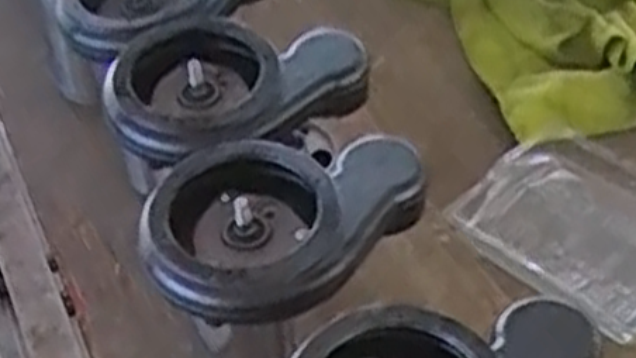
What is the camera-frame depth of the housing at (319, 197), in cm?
61.5
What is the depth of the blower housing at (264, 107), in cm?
70.2
